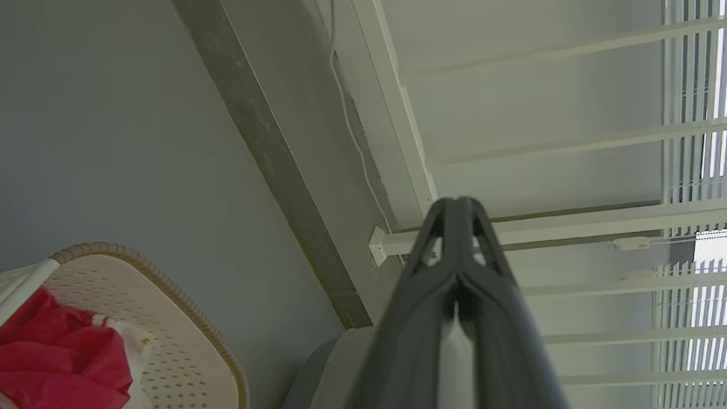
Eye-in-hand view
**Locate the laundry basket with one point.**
(x=179, y=359)

